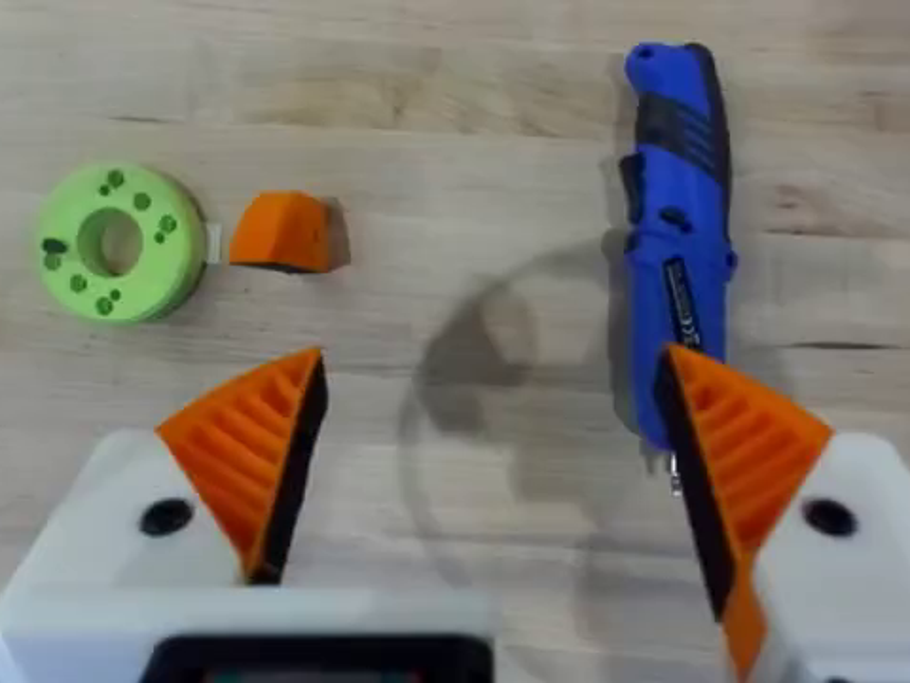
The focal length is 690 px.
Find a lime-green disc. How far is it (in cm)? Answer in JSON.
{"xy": [107, 188], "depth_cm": 37.9}
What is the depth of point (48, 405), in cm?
40.2
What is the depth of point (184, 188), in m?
0.39
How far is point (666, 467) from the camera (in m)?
0.38
